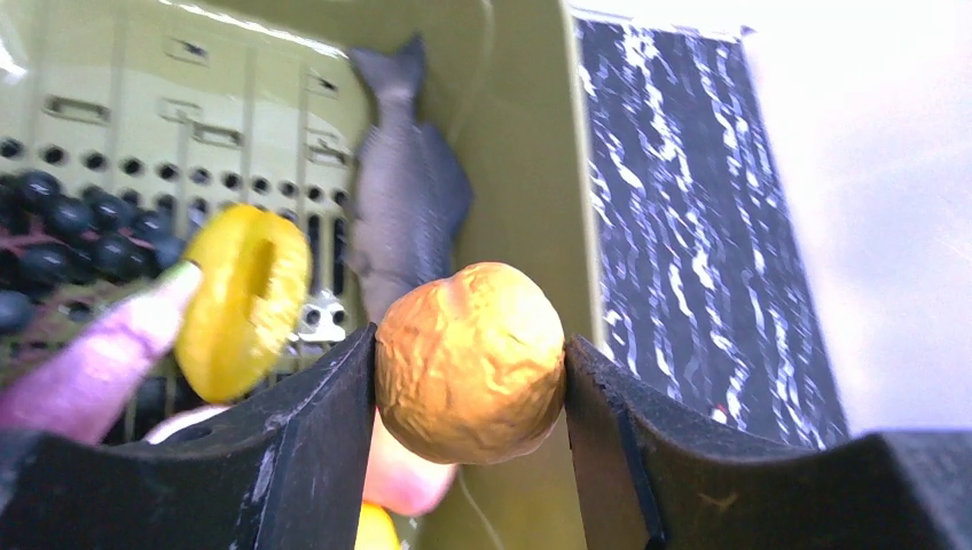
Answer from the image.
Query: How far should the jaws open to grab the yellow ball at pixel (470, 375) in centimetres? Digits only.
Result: 4.7
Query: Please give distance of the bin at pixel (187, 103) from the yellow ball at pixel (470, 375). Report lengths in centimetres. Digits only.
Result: 25.7
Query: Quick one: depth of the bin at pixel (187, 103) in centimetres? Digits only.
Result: 27.5
